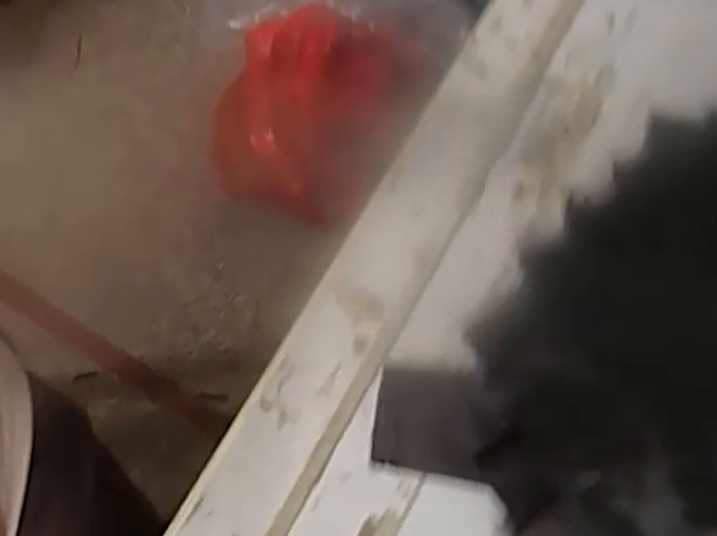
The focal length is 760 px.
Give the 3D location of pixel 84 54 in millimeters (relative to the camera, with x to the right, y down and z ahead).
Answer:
(-498, -390, 1317)

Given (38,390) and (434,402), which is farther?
(38,390)

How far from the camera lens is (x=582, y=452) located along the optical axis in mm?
402

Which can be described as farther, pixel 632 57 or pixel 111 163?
pixel 111 163

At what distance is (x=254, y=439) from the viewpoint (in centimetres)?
40.0

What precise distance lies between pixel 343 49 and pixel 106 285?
0.54m

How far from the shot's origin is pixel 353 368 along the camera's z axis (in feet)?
1.39

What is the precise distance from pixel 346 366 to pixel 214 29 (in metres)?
1.09

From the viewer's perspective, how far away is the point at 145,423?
110.5cm

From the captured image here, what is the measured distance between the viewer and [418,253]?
45.4cm

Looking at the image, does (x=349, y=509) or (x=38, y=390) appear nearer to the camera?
(x=349, y=509)

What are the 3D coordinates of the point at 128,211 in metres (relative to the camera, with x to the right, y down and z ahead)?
(-0.389, -0.096, 1.242)

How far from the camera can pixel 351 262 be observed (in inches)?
17.44

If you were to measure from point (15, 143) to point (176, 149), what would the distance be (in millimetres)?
279

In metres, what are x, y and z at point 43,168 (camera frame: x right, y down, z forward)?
(-0.541, -0.171, 1.237)

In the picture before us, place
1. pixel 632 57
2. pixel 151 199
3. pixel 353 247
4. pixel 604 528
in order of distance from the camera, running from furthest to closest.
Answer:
1. pixel 151 199
2. pixel 632 57
3. pixel 353 247
4. pixel 604 528

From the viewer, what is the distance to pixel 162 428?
43.70 inches

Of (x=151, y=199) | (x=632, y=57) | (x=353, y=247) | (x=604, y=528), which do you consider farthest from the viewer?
(x=151, y=199)

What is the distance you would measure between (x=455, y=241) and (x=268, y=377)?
0.14 meters

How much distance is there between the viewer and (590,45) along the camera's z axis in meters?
0.53

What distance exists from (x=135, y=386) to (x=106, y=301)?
0.16 metres

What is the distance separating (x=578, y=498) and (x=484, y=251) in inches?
5.53

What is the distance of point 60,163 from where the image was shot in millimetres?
1247
